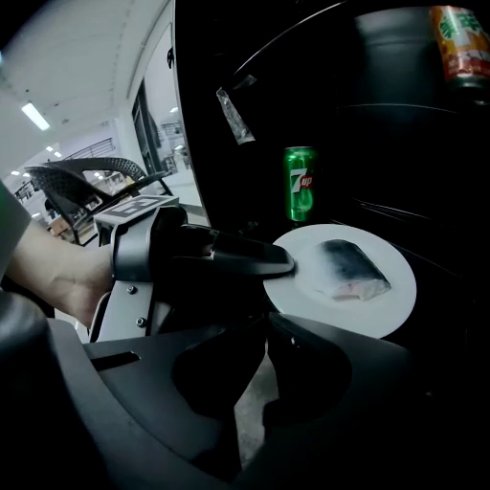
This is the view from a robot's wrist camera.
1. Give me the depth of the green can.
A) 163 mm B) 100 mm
A)
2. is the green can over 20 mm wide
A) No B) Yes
B)
